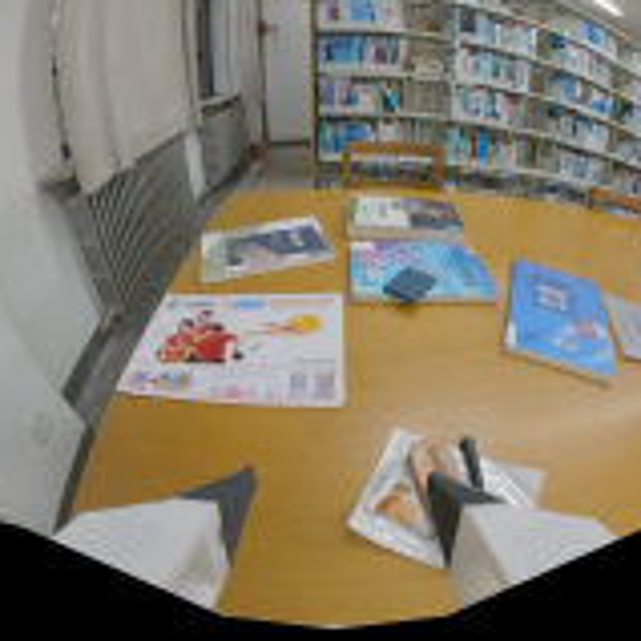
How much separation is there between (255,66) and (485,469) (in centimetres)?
442.3

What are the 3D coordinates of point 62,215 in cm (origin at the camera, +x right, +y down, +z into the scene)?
(-113.6, -44.8, 117.7)

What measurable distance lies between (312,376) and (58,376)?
4.473 ft

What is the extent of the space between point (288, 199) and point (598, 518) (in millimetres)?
965

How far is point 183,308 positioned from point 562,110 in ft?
9.760

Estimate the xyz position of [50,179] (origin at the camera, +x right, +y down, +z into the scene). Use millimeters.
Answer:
(-1077, -546, 985)

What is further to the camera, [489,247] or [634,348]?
[489,247]

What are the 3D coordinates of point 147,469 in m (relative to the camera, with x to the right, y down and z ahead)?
(-0.200, 0.171, 0.343)

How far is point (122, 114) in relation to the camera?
122.0cm

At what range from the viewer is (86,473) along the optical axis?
32.8 centimetres

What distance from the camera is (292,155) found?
153.94 inches

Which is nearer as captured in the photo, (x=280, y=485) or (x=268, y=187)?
(x=280, y=485)

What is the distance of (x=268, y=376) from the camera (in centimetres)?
44.9

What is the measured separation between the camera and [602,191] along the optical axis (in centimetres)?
95.4

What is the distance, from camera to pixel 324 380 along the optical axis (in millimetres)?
440

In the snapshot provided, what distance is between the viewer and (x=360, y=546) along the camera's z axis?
0.280 m

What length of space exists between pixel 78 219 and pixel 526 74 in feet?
9.395

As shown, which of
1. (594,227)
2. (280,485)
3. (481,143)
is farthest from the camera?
(481,143)

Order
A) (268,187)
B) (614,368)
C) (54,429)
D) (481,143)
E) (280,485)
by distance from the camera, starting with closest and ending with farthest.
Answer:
(280,485) < (614,368) < (54,429) < (481,143) < (268,187)

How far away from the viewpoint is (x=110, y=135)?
1.147 meters

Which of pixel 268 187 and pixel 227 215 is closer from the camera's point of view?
pixel 227 215

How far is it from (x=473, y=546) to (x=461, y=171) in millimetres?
2876

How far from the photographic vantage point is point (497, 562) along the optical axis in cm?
5.8
